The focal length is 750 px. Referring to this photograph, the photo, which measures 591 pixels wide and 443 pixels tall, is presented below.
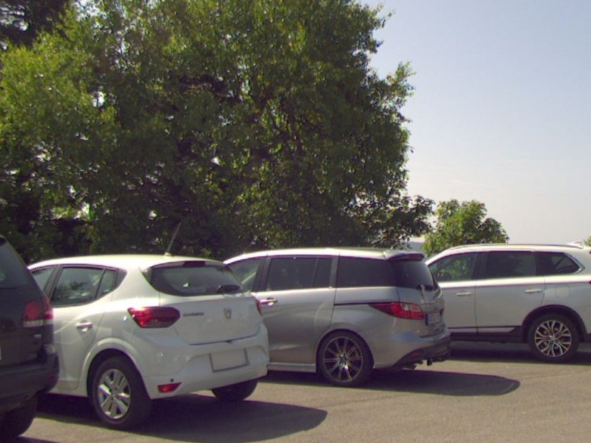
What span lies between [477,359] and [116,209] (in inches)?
262

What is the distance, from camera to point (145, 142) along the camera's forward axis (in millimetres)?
14512

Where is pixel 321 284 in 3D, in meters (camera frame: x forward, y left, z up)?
(9.03, -0.32, -0.73)

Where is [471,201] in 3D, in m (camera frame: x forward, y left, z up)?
(27.83, -6.52, 0.72)

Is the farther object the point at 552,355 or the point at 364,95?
the point at 364,95

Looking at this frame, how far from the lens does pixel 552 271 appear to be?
10.8 metres

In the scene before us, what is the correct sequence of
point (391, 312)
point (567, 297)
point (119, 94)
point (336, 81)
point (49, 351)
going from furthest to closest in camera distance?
point (336, 81) > point (119, 94) > point (567, 297) > point (391, 312) > point (49, 351)

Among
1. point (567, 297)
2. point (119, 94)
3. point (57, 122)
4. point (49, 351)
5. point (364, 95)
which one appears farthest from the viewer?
point (364, 95)

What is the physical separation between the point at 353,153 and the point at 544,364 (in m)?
7.67

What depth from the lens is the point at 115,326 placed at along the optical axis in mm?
6532

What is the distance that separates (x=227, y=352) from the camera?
6810 mm

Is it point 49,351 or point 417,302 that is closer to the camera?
point 49,351

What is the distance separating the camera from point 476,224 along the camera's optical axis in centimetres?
2750

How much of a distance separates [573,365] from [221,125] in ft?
24.5

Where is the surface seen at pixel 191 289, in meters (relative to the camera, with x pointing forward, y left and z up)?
(7.10, 0.98, -0.62)

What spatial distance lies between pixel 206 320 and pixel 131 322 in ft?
2.17

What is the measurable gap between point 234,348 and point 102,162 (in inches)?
333

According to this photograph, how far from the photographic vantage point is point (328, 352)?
8.66m

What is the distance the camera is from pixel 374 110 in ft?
57.0

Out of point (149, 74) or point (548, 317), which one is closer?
point (548, 317)

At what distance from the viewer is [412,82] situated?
674 inches

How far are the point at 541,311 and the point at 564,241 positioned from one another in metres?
1.12

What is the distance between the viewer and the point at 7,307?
537 centimetres
